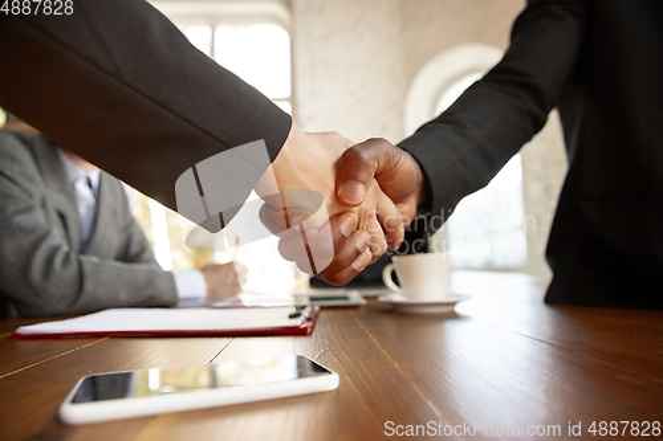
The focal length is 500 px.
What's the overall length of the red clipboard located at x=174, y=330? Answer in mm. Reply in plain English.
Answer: Around 322 mm long.
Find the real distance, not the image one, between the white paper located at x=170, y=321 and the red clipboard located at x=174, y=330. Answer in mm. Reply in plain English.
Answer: Estimated: 61 mm.
